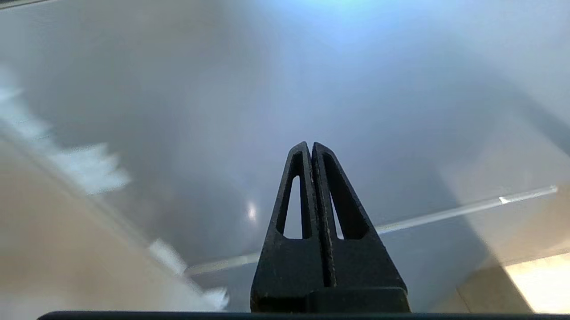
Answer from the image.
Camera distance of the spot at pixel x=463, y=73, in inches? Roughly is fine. approximately 14 in
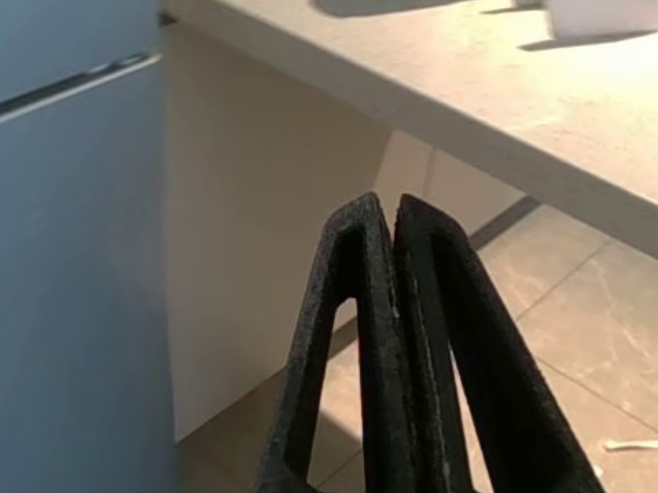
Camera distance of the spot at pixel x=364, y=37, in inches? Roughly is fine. approximately 31 in
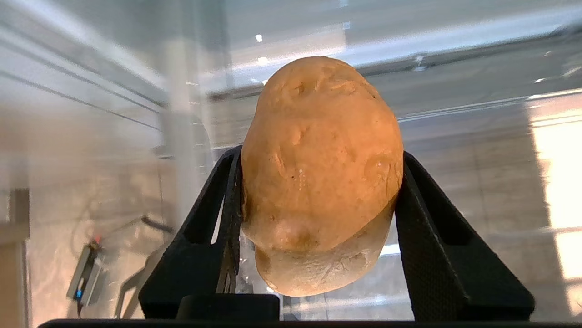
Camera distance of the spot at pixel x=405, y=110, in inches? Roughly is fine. approximately 14 in
